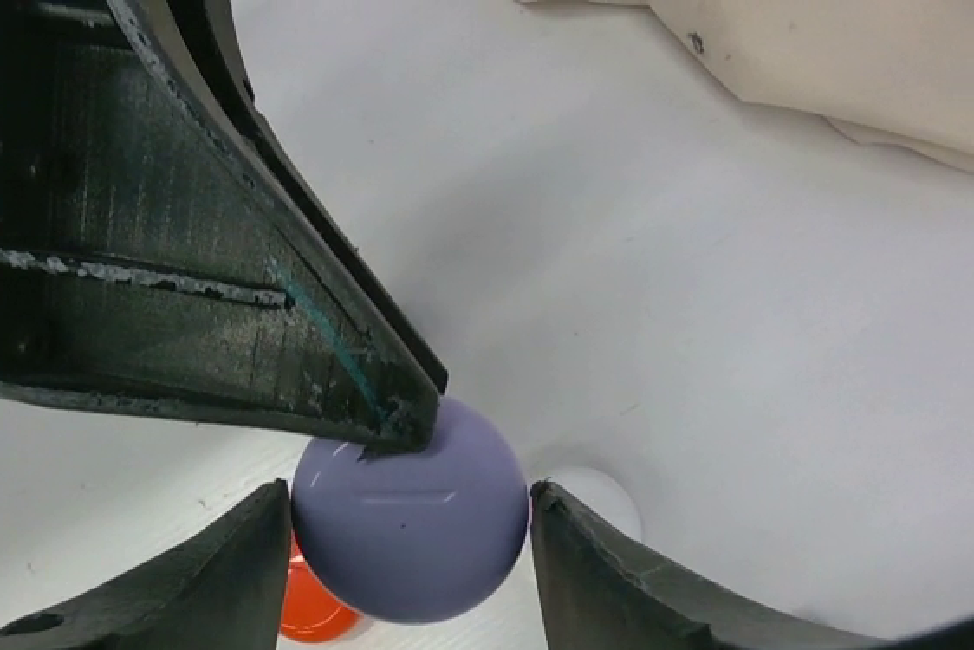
For the fingertips to be even with the beige cloth at pixel (883, 68), the arm must advance 172mm.
The lateral correction needed for the beige cloth at pixel (883, 68) is to the right.
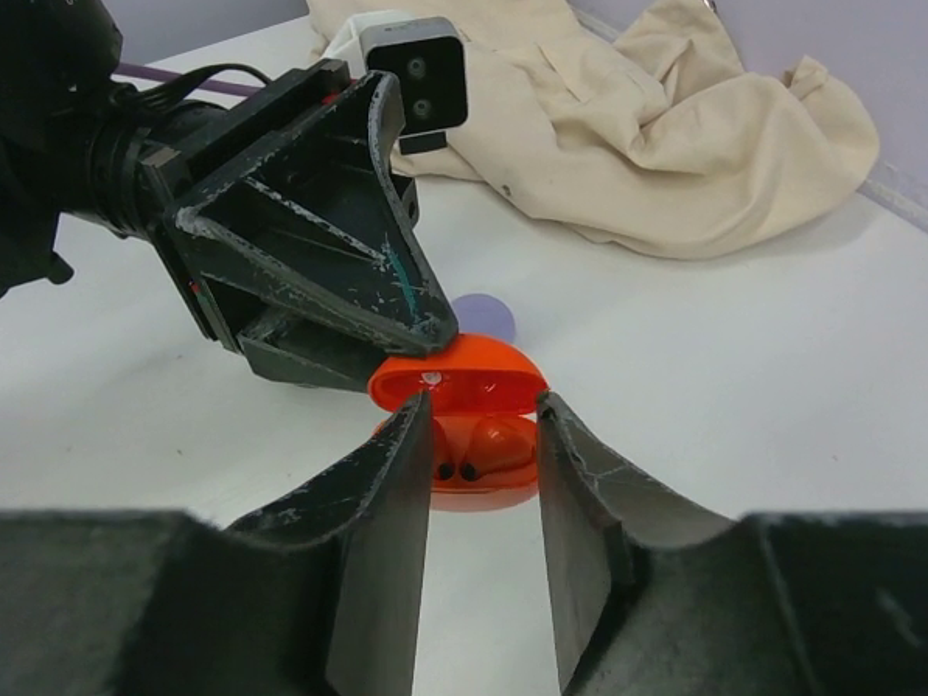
For the fingertips to be even with the beige cloth at pixel (642, 142), the arm must advance 329mm.
The lateral correction needed for the beige cloth at pixel (642, 142) is to the right.
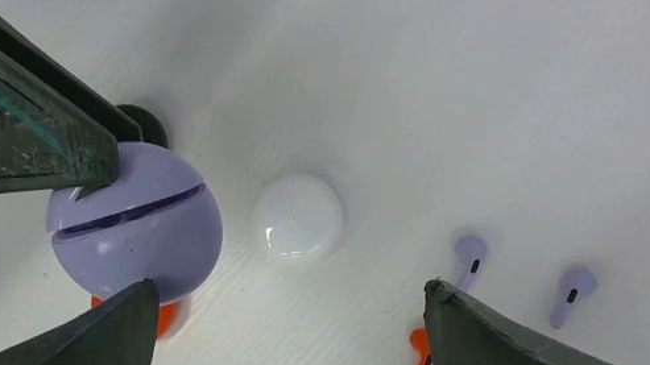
For the fingertips to be even with the round purple charging case at pixel (152, 224), the arm must advance 8mm.
The lateral correction needed for the round purple charging case at pixel (152, 224) is to the left.
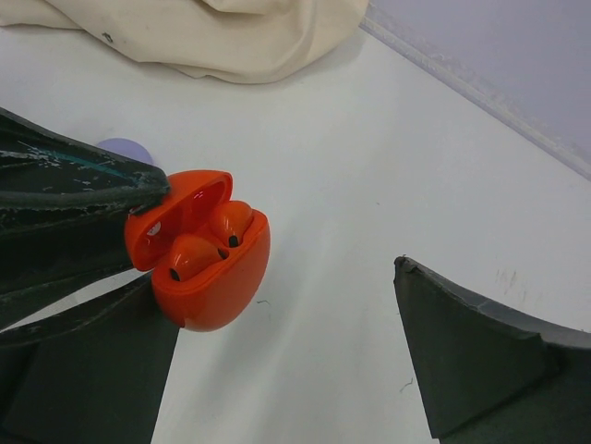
For the fingertips to be even with the beige cloth at pixel (233, 41), the arm must advance 275mm.
The lateral correction needed for the orange-red charging case at pixel (204, 302) is to the left.
